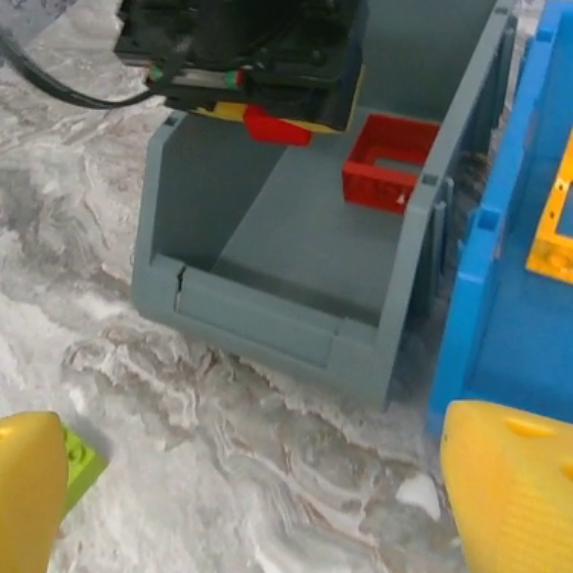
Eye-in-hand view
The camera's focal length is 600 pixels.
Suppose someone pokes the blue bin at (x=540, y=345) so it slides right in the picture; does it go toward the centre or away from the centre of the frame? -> Away from the centre.
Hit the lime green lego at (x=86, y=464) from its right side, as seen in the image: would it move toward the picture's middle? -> No.
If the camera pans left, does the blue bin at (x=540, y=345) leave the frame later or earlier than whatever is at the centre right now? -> Earlier.
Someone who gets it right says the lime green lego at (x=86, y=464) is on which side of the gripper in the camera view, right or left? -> Left.
